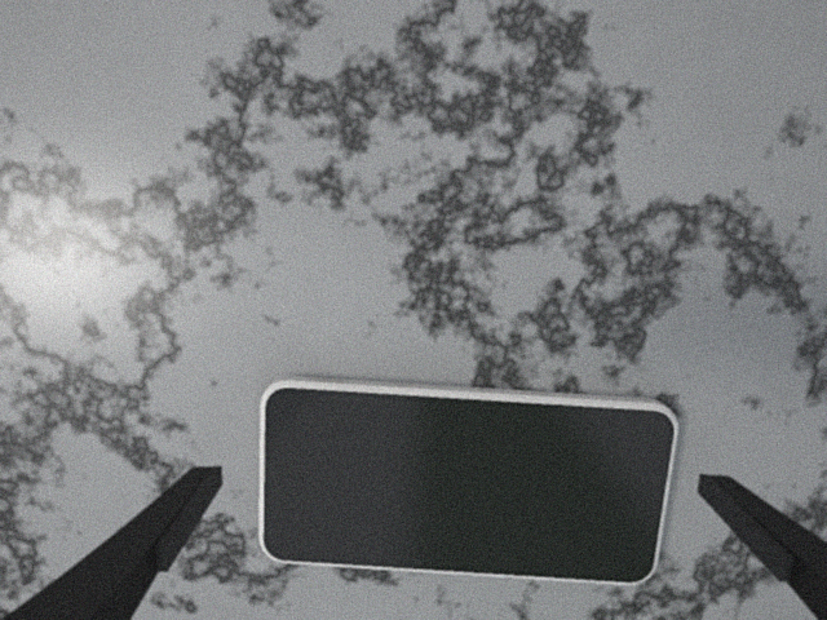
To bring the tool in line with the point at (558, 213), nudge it right.
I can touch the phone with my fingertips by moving 9 millimetres to the right, 47 millimetres down and 86 millimetres forward.
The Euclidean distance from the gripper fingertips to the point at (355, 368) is 100 millimetres.
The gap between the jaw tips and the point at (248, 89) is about 144 millimetres.
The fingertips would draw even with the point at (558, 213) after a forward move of 96 millimetres.
